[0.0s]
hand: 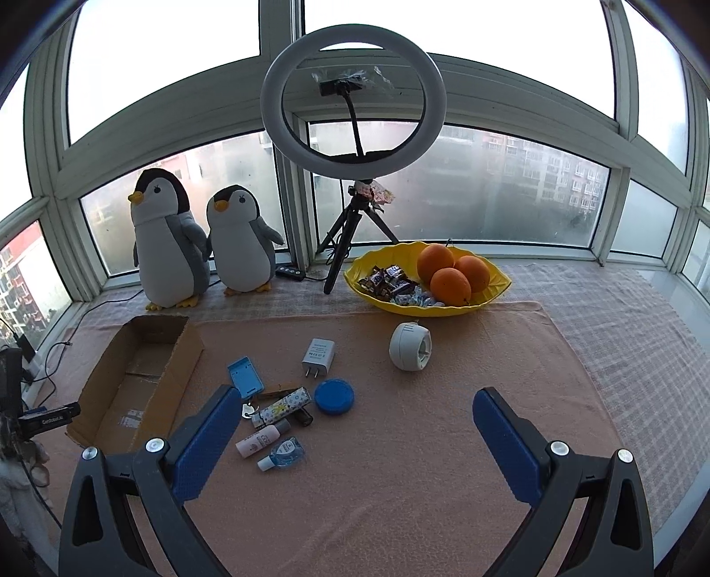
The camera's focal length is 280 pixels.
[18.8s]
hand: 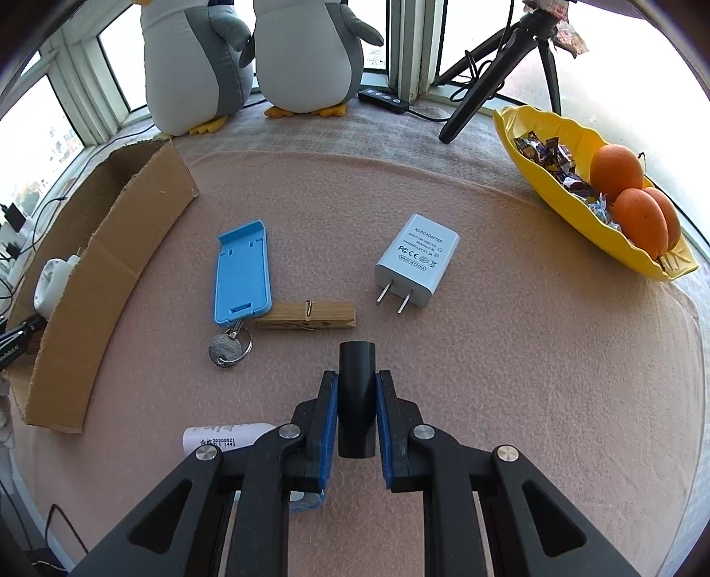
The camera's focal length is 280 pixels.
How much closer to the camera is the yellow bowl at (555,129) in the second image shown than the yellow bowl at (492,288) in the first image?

27.0 cm

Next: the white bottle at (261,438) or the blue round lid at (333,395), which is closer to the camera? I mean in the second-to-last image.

the white bottle

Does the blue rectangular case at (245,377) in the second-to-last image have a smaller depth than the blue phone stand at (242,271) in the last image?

no

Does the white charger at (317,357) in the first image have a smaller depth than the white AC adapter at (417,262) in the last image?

no

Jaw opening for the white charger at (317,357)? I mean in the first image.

4.0 cm

